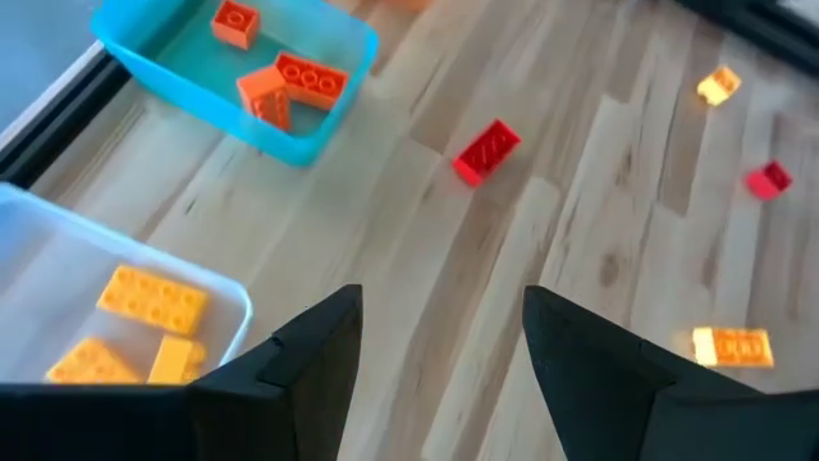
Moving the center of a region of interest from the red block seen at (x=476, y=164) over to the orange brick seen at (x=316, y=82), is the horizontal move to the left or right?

left

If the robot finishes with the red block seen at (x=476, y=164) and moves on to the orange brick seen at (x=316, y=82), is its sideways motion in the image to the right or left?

left

